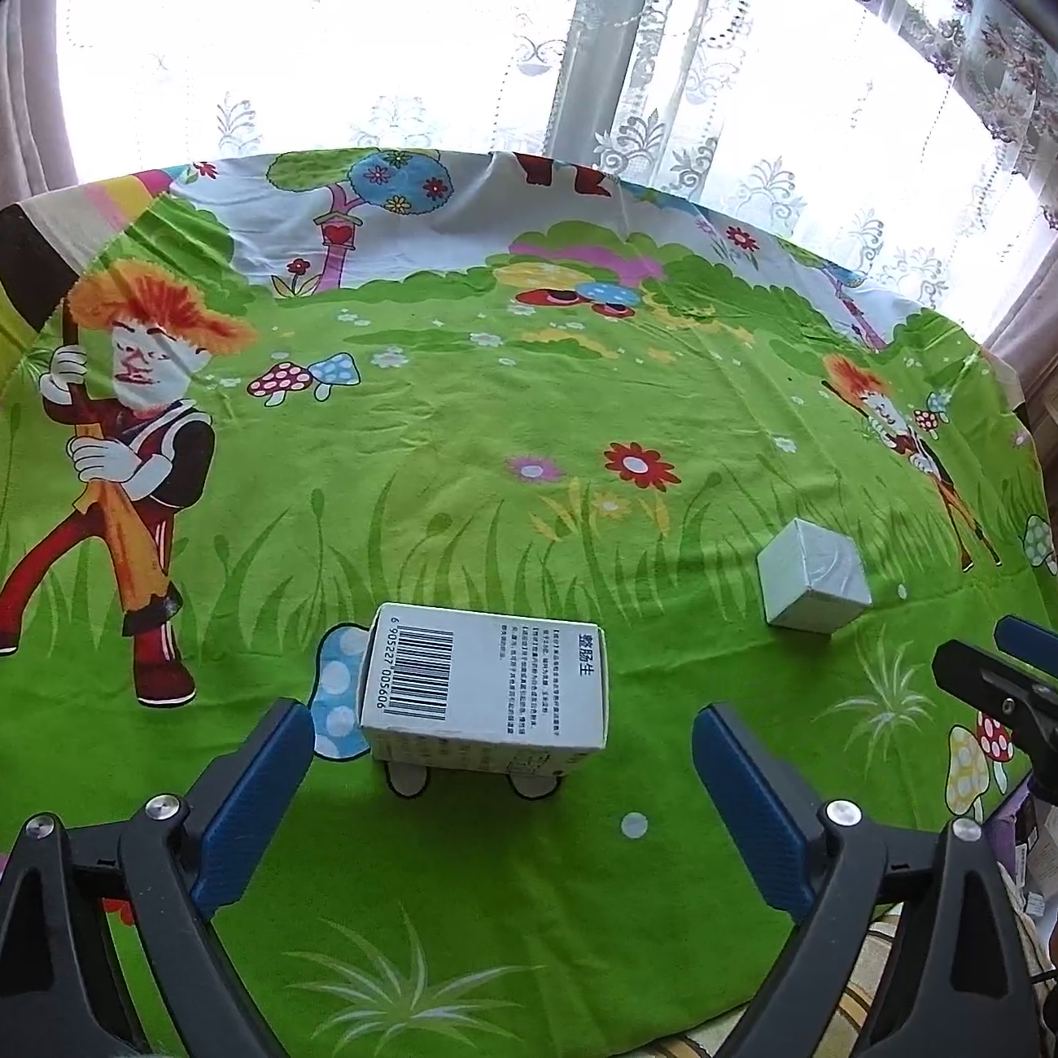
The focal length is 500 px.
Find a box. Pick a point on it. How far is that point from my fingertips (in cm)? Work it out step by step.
Where the fingertips would meet: at (500, 694), depth ~ 13.1 cm
Box: at (457, 688), depth ~ 13.4 cm
Ahead = object depth - fingertip depth = 13.4 - 13.1 = 0.3 cm
Right of the fingertips ~ -1.2 cm
Down from the fingertips ~ -0.1 cm
Distance = sqrt(ahead**2 + right**2 + down**2) = sqrt(0.3**2 + (-1.2)**2 + (-0.1)**2) = 1.2 cm
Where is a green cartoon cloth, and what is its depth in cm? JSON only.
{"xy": [335, 383], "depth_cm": 25.0}
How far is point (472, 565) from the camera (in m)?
0.203
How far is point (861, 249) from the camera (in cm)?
49.7
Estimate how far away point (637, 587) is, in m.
0.210
